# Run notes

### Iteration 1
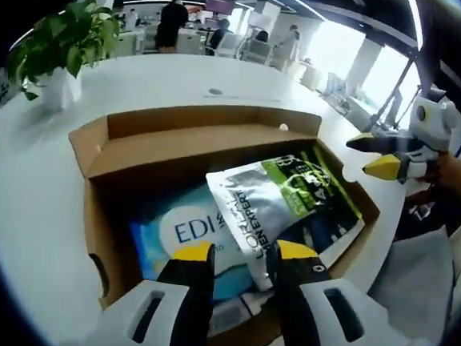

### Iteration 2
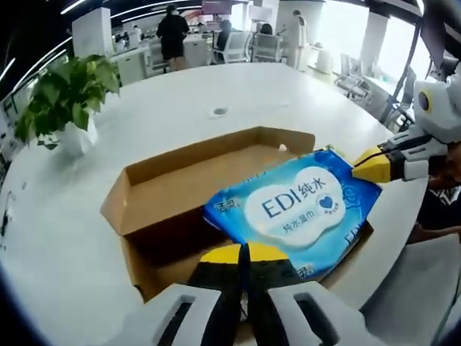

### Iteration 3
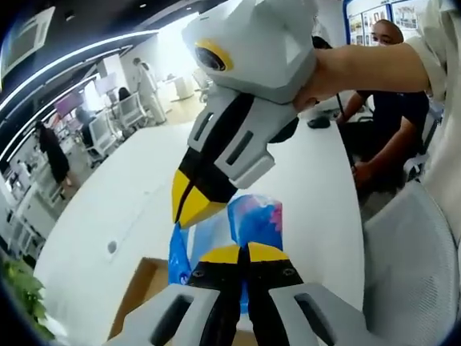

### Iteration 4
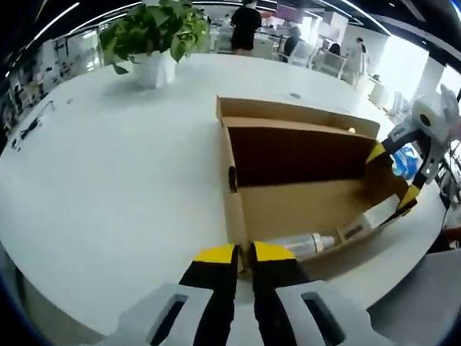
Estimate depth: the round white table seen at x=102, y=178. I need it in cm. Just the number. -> 23
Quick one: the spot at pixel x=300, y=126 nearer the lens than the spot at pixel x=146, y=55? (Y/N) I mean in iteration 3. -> Y
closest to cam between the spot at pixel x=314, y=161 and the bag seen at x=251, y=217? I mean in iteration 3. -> bag seen at x=251, y=217
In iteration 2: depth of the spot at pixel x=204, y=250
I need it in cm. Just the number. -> 24
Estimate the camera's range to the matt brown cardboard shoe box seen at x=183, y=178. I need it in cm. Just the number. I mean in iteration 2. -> 28
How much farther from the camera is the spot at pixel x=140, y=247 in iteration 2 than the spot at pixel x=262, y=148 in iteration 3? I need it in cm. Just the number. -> 8
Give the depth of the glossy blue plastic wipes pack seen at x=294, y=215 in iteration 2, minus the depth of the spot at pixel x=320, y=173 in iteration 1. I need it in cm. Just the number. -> -5
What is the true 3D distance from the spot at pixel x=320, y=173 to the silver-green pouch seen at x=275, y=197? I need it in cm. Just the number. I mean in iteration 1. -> 8
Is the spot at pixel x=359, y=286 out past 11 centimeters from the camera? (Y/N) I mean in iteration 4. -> Y
